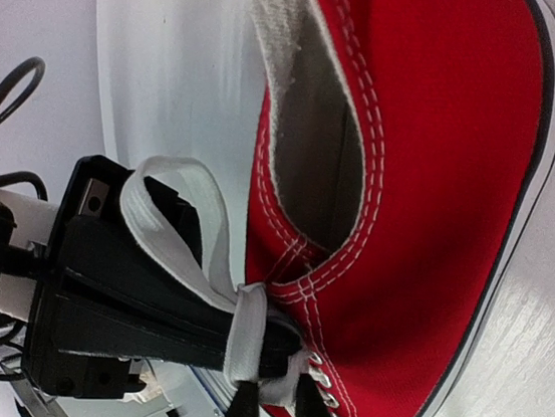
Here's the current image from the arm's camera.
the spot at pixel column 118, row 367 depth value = 13.3 centimeters.
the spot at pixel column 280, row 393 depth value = 9.2 centimeters.
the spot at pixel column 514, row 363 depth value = 9.6 centimeters.
